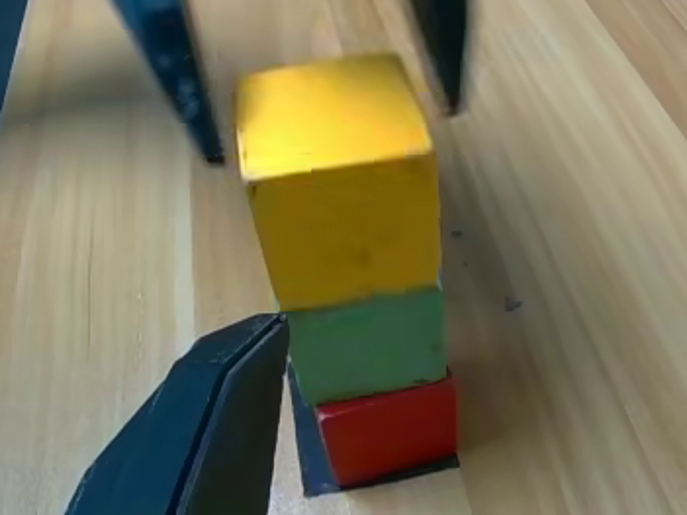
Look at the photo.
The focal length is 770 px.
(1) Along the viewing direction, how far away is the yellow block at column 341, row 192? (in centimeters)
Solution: The yellow block at column 341, row 192 sits about 16.7 centimeters away.
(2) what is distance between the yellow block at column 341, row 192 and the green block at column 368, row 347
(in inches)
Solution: Roughly 2.0 inches.
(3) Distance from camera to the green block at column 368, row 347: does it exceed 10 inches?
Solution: No.
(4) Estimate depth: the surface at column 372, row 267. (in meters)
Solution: Maybe 0.182 meters.
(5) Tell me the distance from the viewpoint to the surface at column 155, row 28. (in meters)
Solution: Maybe 0.167 meters.
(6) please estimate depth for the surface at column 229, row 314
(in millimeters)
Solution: Its depth is about 291 millimeters.
